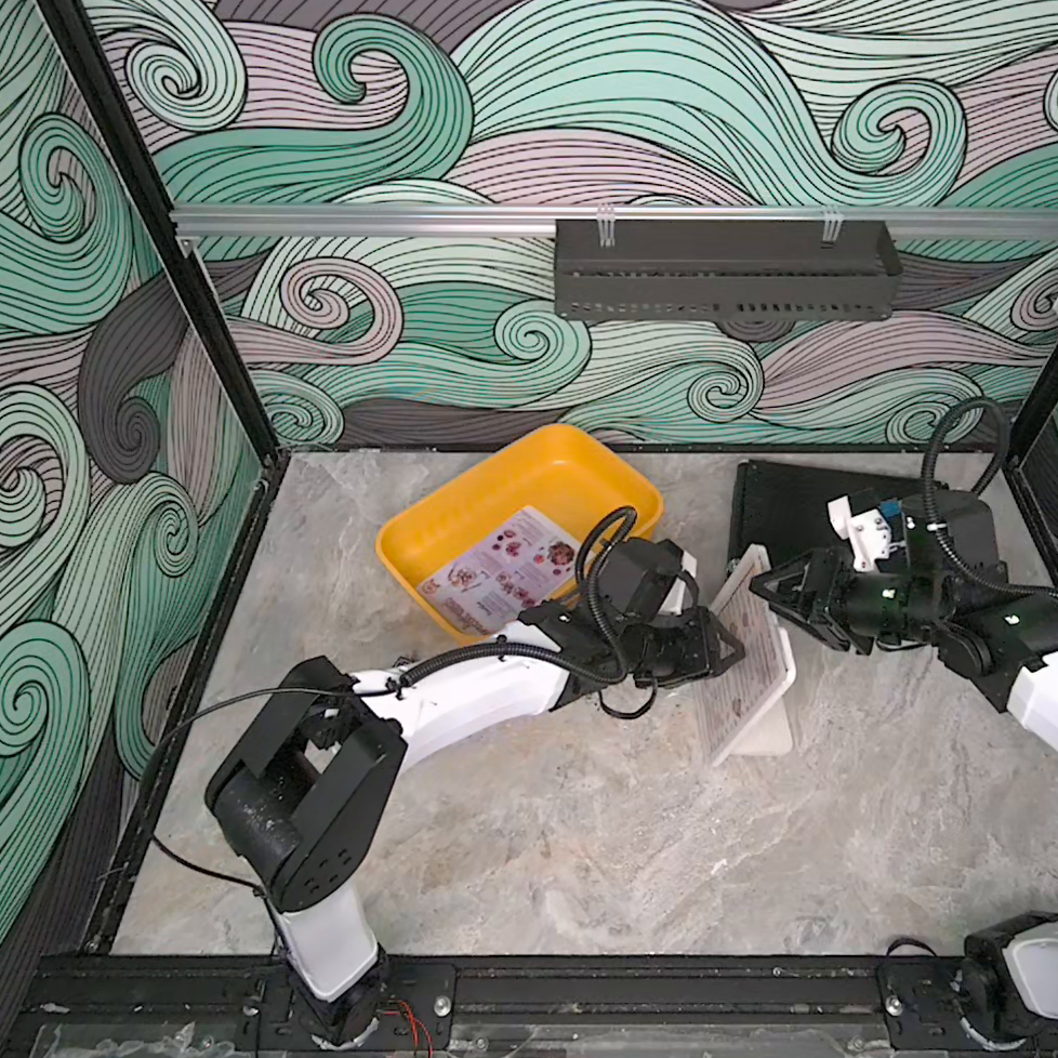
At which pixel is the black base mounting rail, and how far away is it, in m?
(493, 996), 0.765 m
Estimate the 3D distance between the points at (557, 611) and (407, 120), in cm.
60.6
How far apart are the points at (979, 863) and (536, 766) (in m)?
0.491
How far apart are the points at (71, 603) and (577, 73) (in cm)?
78.4
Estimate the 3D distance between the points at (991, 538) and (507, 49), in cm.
69.9
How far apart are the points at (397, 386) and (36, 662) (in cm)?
57.9
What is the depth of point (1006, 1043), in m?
0.715
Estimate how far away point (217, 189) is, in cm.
95.5
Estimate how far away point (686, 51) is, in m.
0.838
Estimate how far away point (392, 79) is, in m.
0.867
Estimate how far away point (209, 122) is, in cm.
89.4
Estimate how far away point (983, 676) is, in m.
0.567
